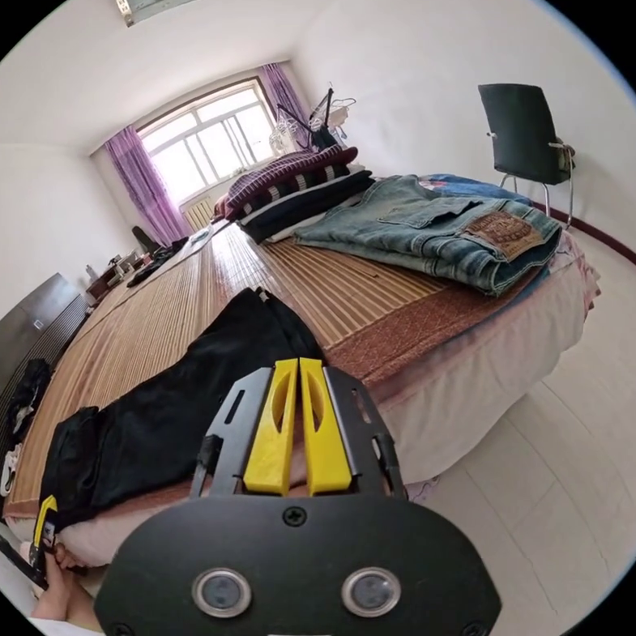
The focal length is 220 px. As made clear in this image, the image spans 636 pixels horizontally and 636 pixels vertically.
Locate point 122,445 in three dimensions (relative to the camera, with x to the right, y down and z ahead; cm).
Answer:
(-37.5, 23.9, 28.8)

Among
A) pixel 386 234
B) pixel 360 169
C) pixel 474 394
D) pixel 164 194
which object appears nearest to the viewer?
pixel 474 394

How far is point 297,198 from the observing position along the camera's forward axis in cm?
68.3

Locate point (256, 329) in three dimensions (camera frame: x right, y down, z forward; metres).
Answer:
(-0.096, 0.017, 0.348)

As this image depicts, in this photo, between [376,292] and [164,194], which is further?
[164,194]

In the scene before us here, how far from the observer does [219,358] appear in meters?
0.34

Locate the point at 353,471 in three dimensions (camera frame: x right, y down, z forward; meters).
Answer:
(0.012, 0.045, 0.058)

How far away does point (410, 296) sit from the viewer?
321 millimetres

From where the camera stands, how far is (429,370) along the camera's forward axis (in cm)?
25.8

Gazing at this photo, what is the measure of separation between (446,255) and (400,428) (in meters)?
0.23

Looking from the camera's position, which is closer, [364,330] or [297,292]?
[364,330]

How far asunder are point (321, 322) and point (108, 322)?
1.41 meters

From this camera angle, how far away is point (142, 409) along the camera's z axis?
13.72 inches

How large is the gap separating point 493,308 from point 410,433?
20.2 cm

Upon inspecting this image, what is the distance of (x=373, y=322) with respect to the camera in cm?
30.3

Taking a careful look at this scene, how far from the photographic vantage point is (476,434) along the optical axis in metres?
0.29

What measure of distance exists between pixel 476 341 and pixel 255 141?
5.68 metres

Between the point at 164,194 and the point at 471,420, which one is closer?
the point at 471,420

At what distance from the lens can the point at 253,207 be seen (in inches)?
26.51

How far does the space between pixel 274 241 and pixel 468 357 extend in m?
0.62

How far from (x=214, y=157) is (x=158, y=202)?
1560 millimetres

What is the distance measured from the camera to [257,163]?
14.306 ft

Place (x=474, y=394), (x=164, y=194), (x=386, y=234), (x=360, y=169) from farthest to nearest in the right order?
(x=164, y=194)
(x=360, y=169)
(x=386, y=234)
(x=474, y=394)
